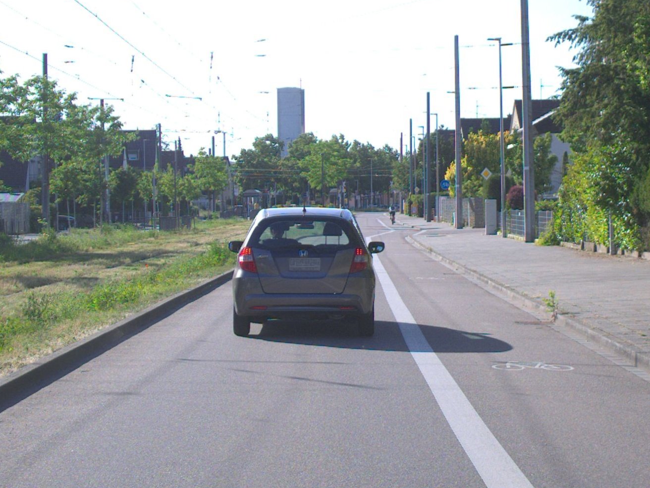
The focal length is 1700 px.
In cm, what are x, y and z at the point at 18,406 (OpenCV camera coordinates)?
(-225, 119, 1248)

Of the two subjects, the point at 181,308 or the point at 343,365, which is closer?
the point at 343,365

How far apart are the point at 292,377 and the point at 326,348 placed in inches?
113

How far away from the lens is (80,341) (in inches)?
665

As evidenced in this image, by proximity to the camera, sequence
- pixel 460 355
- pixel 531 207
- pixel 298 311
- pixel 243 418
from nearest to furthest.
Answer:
pixel 243 418 < pixel 460 355 < pixel 298 311 < pixel 531 207

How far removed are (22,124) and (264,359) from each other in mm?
36155

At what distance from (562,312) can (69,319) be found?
23.4ft

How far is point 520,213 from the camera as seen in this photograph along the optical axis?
243 feet

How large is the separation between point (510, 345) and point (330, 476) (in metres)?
9.04

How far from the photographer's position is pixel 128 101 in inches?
2963

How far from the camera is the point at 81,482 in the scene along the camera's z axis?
920 centimetres

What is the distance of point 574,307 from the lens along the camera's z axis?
22.8 m

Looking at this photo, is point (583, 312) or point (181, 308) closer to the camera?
point (583, 312)

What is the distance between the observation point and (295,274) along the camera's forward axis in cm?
1889

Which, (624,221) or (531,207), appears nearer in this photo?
(624,221)

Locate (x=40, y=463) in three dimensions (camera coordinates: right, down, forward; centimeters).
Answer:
(-164, 125, 980)

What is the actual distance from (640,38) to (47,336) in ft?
81.7

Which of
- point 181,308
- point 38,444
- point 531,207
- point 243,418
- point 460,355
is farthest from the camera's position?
point 531,207

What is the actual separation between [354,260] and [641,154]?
22720 millimetres

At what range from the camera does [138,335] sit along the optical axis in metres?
19.1

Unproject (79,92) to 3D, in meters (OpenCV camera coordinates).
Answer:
(-9.06, -5.54, 62.64)

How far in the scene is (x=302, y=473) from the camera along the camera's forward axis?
9.55 metres

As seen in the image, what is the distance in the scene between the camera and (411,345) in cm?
1818
